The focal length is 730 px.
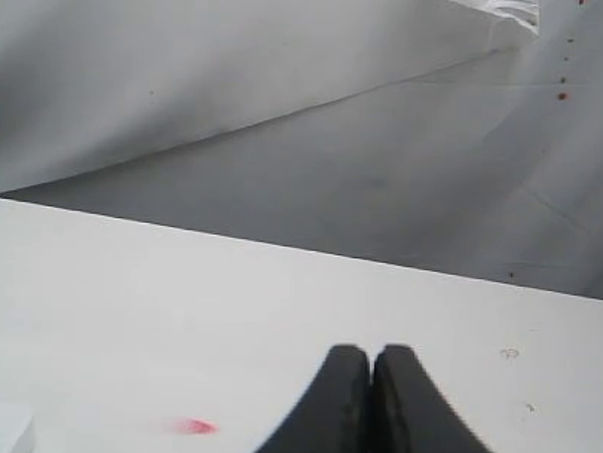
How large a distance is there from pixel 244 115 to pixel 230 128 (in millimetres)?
27

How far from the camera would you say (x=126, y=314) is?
23.35 inches

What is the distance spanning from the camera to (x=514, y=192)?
3.224 feet

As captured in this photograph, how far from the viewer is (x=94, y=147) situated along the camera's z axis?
1045 millimetres

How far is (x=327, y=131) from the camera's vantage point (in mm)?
993

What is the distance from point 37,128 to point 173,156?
7.36 inches

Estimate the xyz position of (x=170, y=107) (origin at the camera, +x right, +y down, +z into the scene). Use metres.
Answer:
(-0.177, -0.161, 1.011)

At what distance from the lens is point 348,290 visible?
0.664m

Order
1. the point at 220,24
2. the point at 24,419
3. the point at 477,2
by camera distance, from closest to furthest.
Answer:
the point at 24,419 → the point at 477,2 → the point at 220,24

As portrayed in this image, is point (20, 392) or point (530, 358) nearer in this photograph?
point (20, 392)

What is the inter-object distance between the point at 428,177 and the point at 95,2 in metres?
0.486

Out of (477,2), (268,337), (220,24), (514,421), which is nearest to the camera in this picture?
(514,421)

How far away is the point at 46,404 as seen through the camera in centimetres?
48.1

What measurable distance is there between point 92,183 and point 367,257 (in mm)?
407

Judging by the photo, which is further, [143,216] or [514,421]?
[143,216]

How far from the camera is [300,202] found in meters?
1.041

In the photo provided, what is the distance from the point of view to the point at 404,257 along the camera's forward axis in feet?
3.439

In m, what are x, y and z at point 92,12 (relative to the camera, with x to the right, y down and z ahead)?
(-0.265, -0.273, 0.968)

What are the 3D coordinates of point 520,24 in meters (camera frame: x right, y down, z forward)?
(0.248, -0.229, 0.815)

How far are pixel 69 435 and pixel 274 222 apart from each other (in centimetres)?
62.7

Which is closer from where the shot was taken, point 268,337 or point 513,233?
point 268,337

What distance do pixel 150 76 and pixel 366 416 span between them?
95.0 centimetres

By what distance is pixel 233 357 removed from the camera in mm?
549
